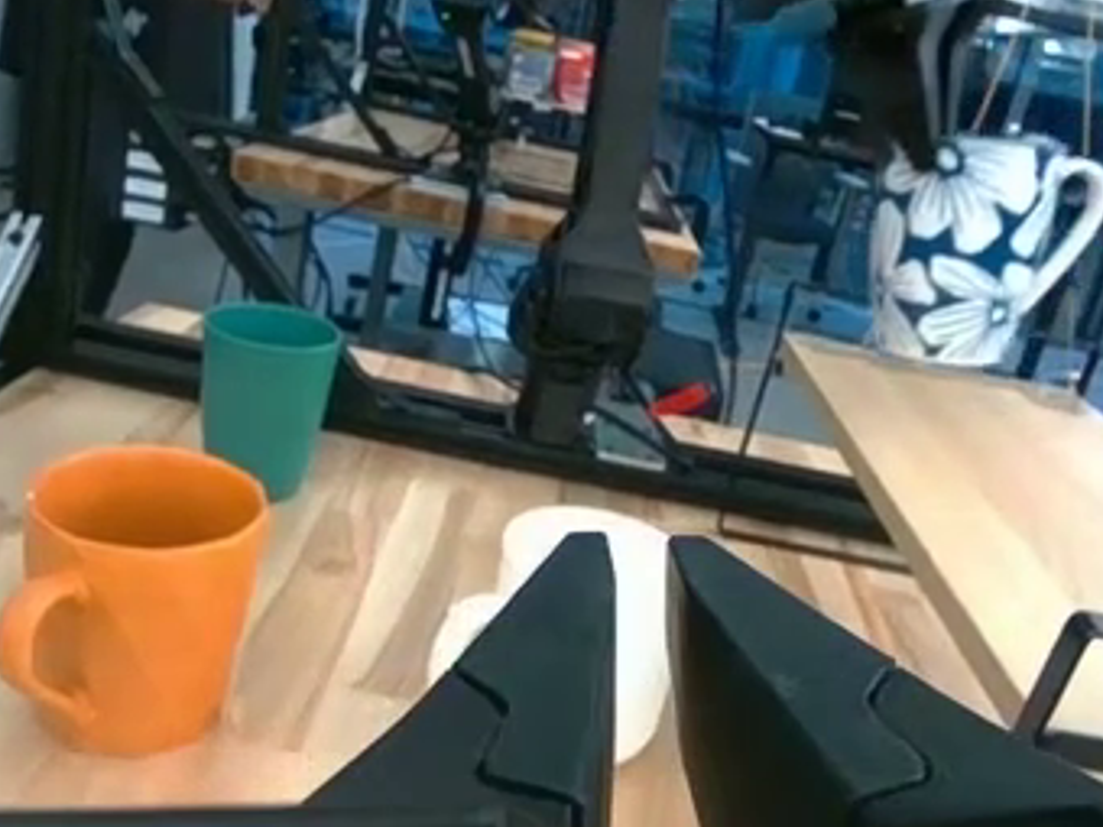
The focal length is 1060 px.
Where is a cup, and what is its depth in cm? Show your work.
Location: (118, 640)
Edge pixels: (91, 751), (163, 448)
Size in pixels = sqrt((163 - 91)**2 + (751 - 448)**2) = 311 px
Real size ~ 12.0 cm
Distance from the camera = focal length * real size / size in pixels = 1060 * 12.0 / 311 = 40.9 cm
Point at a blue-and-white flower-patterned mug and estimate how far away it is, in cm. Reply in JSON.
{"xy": [968, 270], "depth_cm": 53.1}
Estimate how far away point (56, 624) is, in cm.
37.3
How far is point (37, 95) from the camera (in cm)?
67.0
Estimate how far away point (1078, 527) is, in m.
0.440
